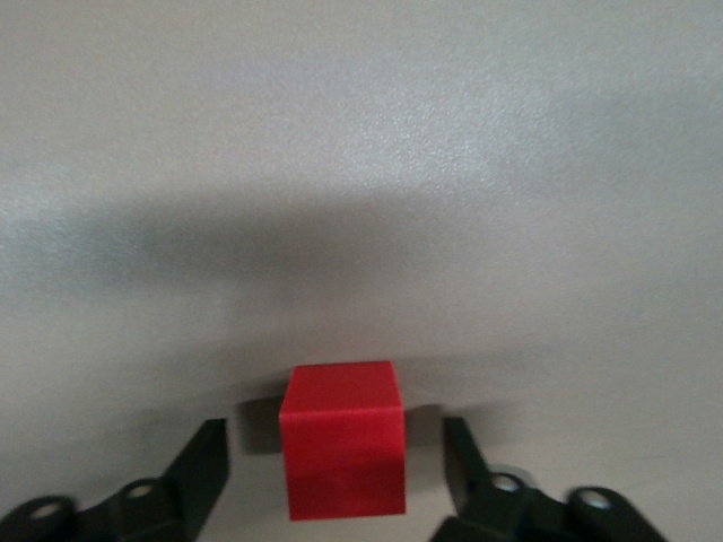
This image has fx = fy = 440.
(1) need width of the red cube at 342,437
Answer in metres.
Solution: ~0.035 m
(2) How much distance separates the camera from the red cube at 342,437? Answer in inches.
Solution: ~4.9 in
